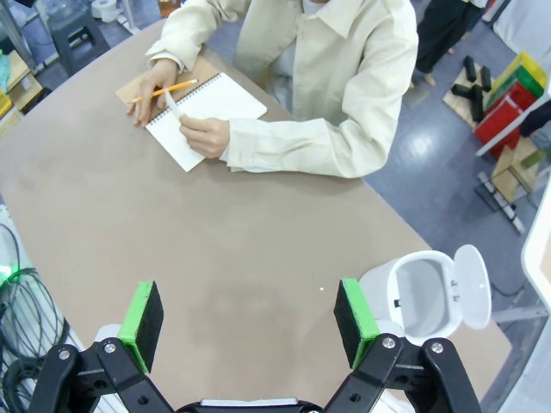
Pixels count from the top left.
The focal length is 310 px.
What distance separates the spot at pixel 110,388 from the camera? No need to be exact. 3 in
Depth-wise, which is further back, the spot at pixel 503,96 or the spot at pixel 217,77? The spot at pixel 503,96
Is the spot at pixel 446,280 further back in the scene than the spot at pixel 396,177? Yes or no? No
